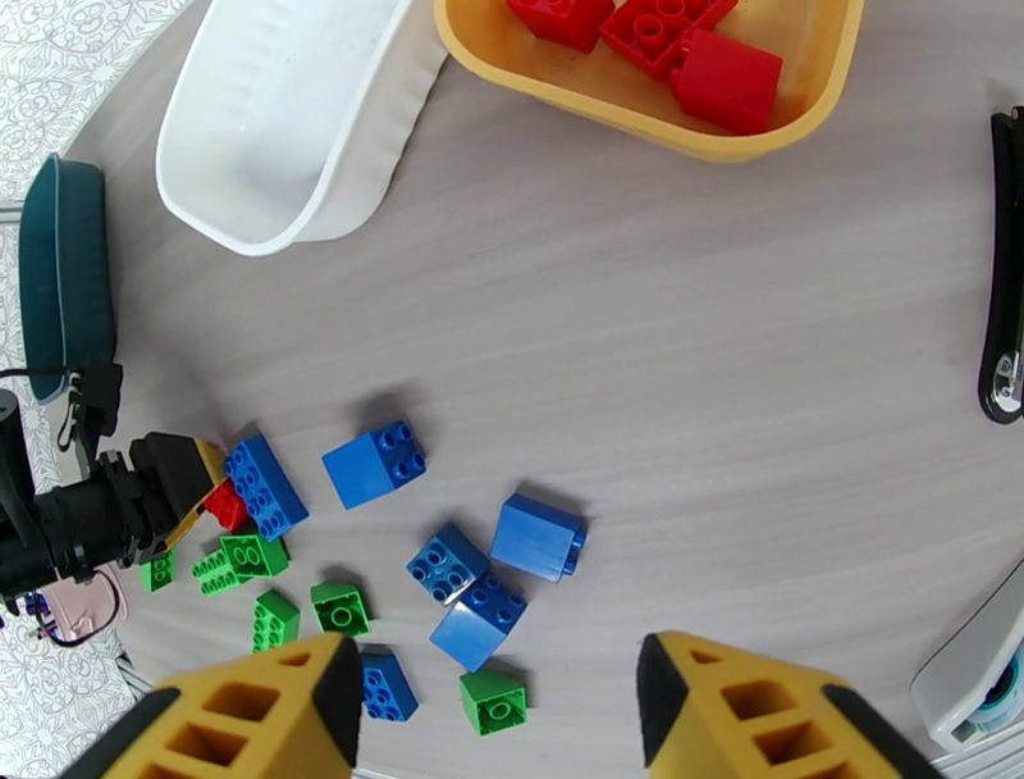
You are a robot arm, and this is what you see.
If both were identical tools, which would look smaller to this wrist camera, the blue lego at (382, 460) or the red lego at (727, 80)?
Answer: the blue lego
Tap the red lego at (727, 80) on its side nearest the blue lego at (382, 460). Does it scoot right or left as the camera sees it?
Answer: right
If you trim the photo inward from its left edge, which gets cut off first, the blue lego at (382, 460) or the red lego at (727, 80)?
Answer: the blue lego
